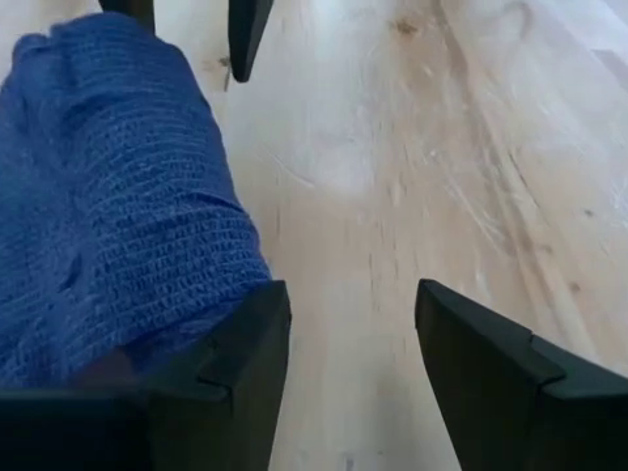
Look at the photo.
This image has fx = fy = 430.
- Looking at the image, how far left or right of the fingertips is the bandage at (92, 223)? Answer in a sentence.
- The side-to-side move that centers the gripper on the bandage at (92, 223) is 6.1 centimeters left.
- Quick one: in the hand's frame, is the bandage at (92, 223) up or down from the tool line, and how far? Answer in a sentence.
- The up/down offset of the bandage at (92, 223) from the tool axis, in the end effector's frame, is 2.3 centimeters up.
